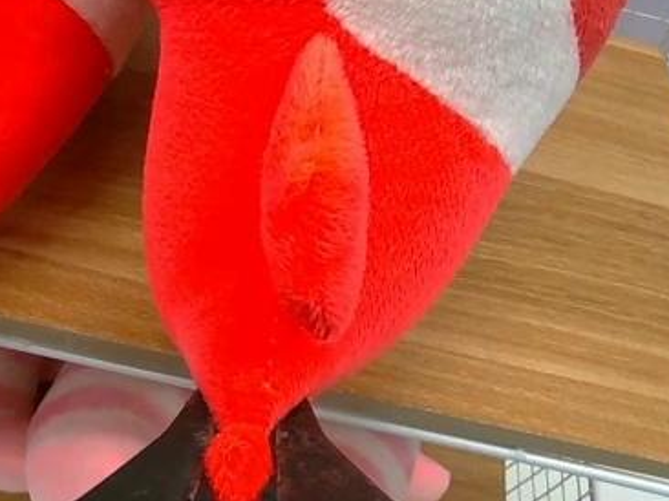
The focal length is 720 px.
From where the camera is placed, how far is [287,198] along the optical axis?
10.5 cm

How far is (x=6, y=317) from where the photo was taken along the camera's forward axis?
16.0 cm

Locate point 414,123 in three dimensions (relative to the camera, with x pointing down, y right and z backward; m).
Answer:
(-0.020, 0.013, -0.118)

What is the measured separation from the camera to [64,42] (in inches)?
5.81

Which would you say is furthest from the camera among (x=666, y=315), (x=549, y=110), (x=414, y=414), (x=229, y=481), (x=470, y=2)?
(x=666, y=315)

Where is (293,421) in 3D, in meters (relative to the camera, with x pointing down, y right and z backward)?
(0.027, -0.006, -0.110)

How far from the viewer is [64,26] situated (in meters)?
0.147

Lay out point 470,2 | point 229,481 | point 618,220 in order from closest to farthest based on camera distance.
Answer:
1. point 229,481
2. point 470,2
3. point 618,220

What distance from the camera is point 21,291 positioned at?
0.164 meters

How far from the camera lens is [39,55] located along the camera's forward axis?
14.3cm

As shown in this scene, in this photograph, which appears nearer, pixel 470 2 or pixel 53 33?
pixel 470 2

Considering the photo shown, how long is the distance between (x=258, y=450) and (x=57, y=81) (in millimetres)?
95

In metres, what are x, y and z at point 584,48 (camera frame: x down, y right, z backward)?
(-0.034, 0.042, -0.128)

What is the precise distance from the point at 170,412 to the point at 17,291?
0.269 feet

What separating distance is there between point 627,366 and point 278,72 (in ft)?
0.452

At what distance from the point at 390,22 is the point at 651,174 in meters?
0.174

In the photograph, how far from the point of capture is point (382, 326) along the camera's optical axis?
123 mm

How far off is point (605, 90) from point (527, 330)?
0.406 feet

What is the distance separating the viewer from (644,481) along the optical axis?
0.188m

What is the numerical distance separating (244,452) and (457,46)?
7.0cm

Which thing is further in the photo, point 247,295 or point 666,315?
point 666,315

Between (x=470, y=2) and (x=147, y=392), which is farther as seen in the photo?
(x=147, y=392)

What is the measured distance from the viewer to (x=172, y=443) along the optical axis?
0.100 metres
